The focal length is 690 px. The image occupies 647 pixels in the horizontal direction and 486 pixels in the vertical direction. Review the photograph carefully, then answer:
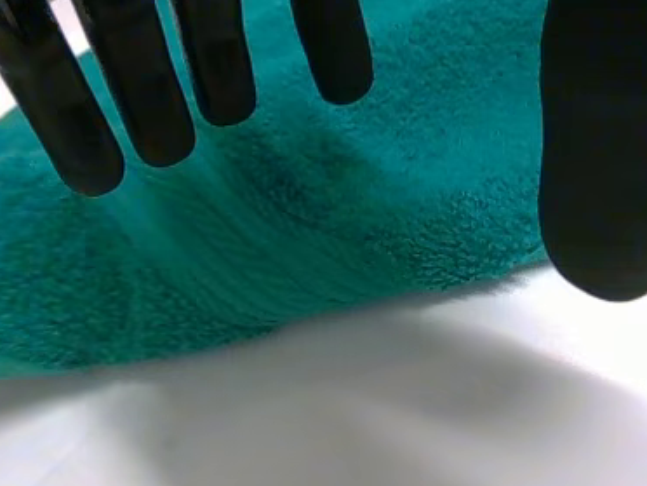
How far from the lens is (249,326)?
0.189 m

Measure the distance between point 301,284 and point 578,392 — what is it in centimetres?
7.5

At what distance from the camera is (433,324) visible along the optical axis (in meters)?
0.173

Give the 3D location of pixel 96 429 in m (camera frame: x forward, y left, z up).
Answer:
(0.184, 0.062, -0.051)

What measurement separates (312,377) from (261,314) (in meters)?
0.026

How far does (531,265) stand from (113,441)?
0.390ft

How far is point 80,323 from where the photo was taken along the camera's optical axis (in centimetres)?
19.6

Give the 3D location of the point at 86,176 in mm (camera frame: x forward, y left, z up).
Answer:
(120, 42, 12)

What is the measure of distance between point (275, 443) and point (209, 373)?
0.031 meters

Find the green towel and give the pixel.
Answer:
[188, 223]

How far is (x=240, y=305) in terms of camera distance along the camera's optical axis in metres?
0.189

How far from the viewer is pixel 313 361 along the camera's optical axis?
0.576 feet

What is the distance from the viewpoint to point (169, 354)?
191 mm

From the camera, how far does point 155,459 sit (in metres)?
0.169

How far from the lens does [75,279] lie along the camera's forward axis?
198 millimetres
